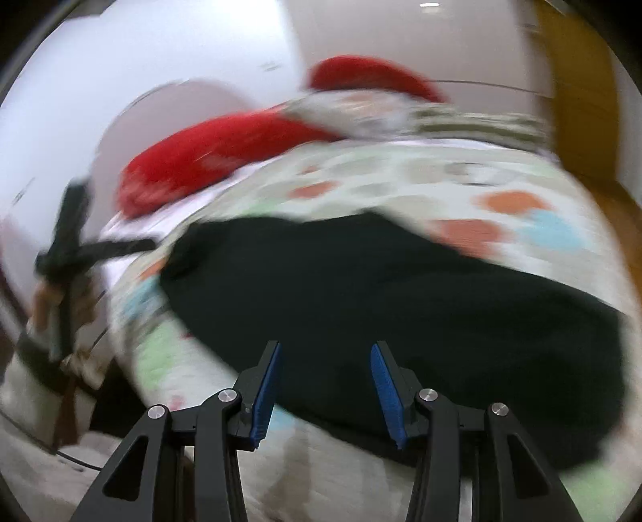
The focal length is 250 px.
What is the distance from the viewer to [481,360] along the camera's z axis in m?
0.14

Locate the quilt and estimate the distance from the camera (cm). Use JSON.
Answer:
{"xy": [441, 177], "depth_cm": 38.0}

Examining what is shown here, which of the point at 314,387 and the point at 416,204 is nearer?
the point at 314,387

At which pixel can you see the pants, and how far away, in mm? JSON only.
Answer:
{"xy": [401, 305], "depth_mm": 186}

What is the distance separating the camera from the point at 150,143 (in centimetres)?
106.2

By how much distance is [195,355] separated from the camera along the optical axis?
0.23 m

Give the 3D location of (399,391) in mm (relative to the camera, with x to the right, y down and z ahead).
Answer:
(27, 38, 80)

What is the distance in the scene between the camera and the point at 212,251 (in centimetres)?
33.3

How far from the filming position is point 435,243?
0.22m

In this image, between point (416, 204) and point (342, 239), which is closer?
point (342, 239)

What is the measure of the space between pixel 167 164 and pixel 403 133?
2.667 feet

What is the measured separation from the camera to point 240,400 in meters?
0.07

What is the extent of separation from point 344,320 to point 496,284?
13.2 cm

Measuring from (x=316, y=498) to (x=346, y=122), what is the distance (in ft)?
2.74

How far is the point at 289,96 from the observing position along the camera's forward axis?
1.81m

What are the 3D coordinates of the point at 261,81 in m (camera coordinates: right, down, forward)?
(-0.516, -1.727, 1.528)

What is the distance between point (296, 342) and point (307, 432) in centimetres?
7.2

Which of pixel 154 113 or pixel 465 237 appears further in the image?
pixel 154 113

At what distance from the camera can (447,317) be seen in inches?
6.51
